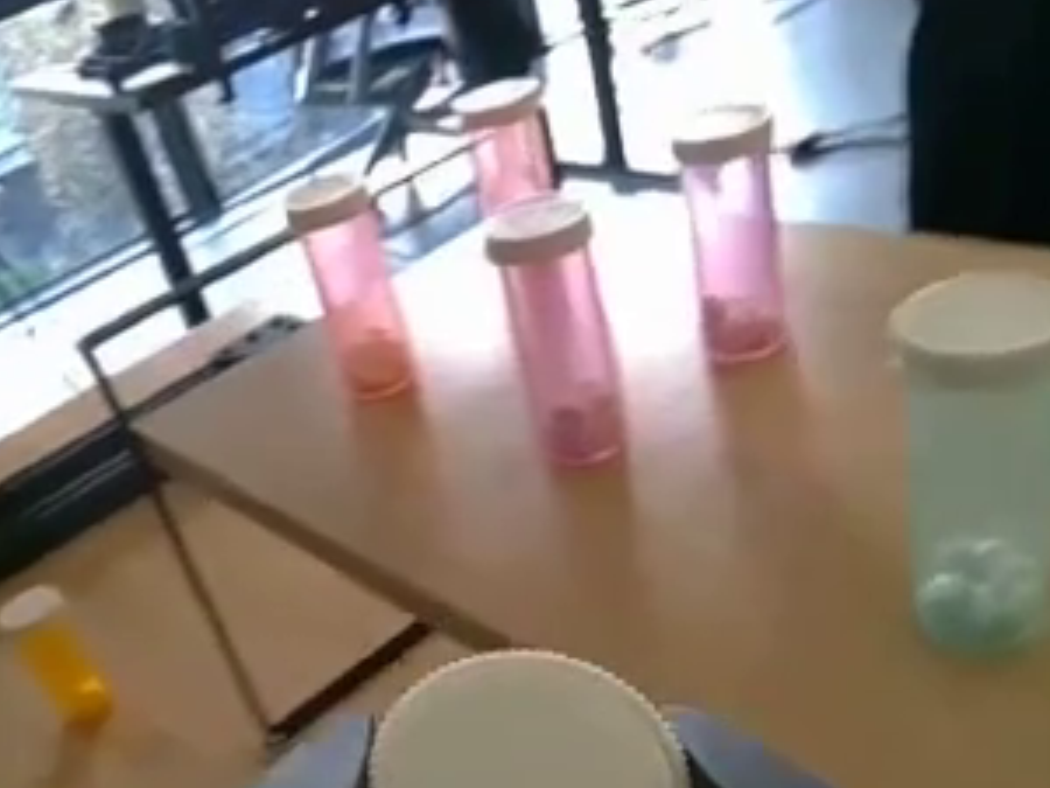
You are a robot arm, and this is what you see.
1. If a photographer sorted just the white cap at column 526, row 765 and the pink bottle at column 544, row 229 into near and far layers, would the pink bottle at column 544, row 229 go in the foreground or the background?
the background
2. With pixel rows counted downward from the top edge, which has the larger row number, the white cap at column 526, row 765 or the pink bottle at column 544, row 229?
the white cap
